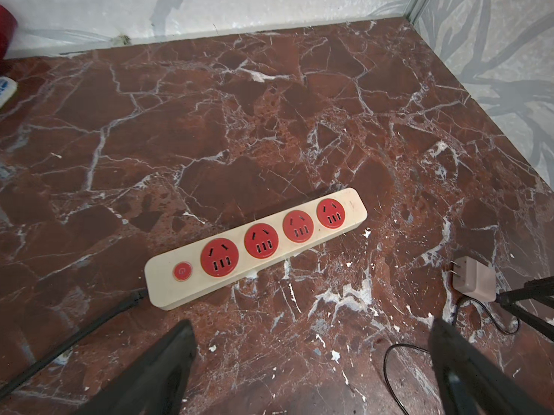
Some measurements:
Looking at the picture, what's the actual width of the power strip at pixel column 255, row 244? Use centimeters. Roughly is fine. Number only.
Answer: 5
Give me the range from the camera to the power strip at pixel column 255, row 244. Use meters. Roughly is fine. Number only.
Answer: 0.27
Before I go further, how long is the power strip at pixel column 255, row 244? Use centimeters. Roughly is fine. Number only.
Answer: 25
